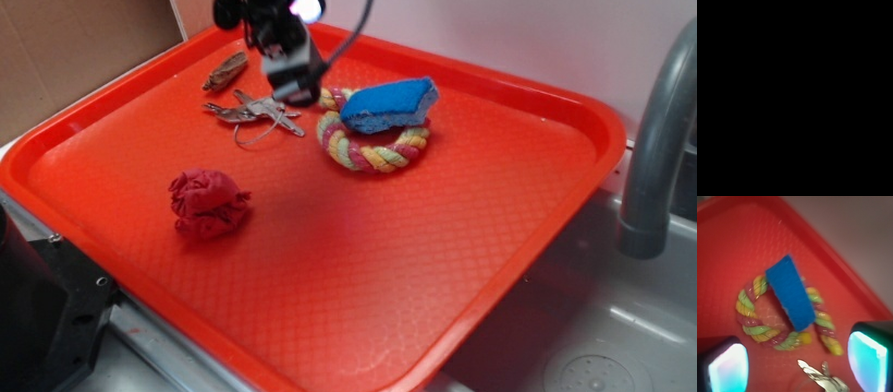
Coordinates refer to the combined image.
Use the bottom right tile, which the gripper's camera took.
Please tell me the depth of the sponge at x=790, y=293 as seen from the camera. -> 12.5 centimeters
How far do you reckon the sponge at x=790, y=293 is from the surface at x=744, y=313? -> 4.6 centimeters
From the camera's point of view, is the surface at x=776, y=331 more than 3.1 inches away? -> yes
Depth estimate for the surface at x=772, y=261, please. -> 16.3 centimeters
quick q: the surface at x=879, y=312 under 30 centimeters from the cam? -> yes
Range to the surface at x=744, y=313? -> 12.4 centimeters
